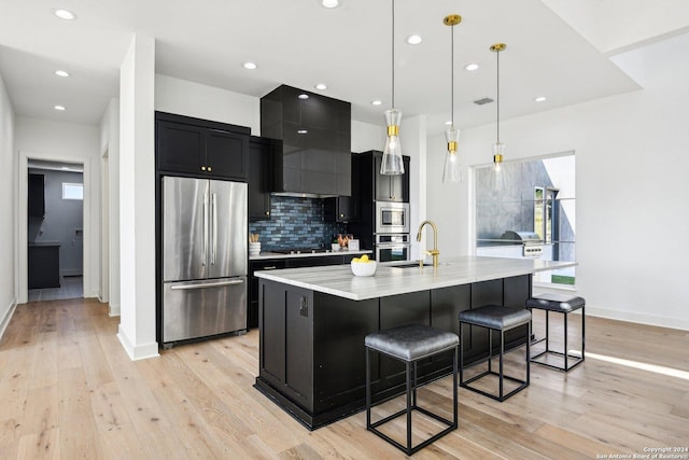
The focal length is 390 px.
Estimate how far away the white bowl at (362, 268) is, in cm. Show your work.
Endpoints: (350, 268), (377, 268)
True size ~ 17.8 cm
Size in the image = 377 - 350 = 27 px
Distance from the camera = focal length * true size / size in the image = 390 * 17.8 / 27 = 257.1 cm
